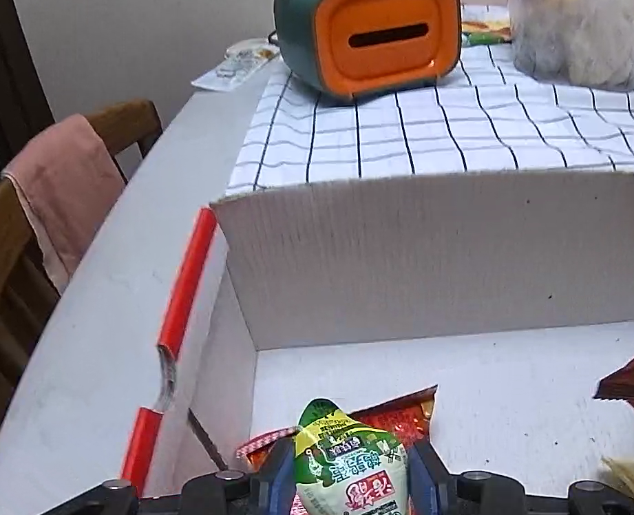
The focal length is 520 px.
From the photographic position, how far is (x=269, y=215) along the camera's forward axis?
25.3 centimetres

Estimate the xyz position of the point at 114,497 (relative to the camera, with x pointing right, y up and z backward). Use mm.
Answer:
(-40, -45, -87)

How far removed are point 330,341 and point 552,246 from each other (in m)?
0.138

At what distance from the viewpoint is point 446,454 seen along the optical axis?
238mm

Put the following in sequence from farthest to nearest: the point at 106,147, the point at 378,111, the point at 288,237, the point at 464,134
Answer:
the point at 106,147 > the point at 378,111 > the point at 464,134 > the point at 288,237

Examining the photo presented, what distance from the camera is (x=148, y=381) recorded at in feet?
1.002

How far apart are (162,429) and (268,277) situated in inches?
4.91

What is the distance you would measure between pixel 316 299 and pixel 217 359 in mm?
71

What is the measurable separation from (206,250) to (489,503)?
0.581 feet

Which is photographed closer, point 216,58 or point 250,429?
point 250,429

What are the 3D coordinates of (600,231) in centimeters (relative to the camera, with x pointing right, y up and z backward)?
(14.9, 1.8, -24.4)

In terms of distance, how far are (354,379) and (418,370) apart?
0.036 meters

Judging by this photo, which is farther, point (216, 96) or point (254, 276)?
point (216, 96)

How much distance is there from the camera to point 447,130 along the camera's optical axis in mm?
504

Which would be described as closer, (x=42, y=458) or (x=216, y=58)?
(x=42, y=458)

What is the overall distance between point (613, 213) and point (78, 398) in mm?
338

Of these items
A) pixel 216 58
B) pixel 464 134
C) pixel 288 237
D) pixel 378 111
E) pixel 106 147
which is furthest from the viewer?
pixel 216 58

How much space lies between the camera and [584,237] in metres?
0.247

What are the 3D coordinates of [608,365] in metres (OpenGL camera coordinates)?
(0.169, -0.059, -0.259)

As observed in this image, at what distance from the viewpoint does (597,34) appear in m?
0.517

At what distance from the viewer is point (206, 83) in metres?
0.720

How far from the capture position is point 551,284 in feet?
0.876

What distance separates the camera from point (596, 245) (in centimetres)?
24.9
